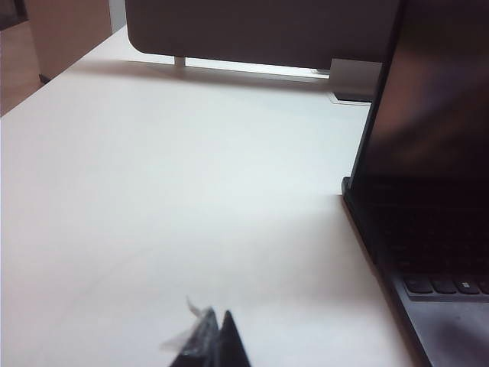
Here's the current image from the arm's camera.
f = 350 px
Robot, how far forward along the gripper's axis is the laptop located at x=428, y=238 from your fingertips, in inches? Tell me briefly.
I'd say 7.5 inches.
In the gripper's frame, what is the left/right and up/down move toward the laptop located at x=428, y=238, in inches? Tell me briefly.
You'd move 6.6 inches right and 4.6 inches down.
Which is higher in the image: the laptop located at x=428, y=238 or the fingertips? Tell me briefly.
The laptop located at x=428, y=238 is higher in the image.
